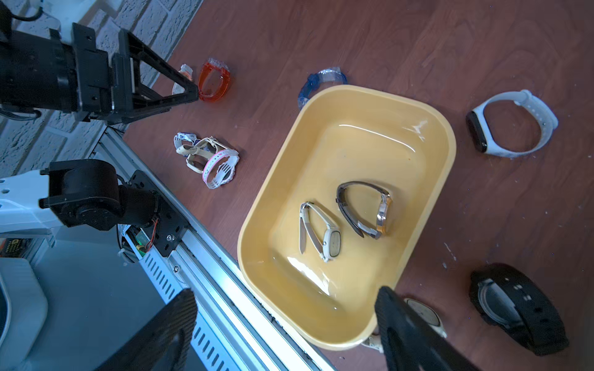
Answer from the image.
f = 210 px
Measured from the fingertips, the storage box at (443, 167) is 7.2 inches away.
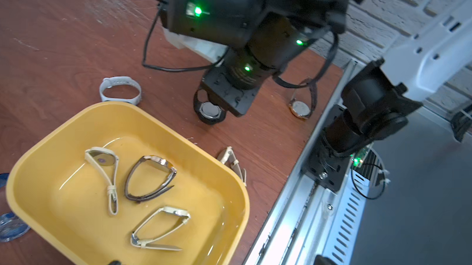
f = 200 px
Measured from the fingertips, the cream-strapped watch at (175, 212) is 6.8 inches away.
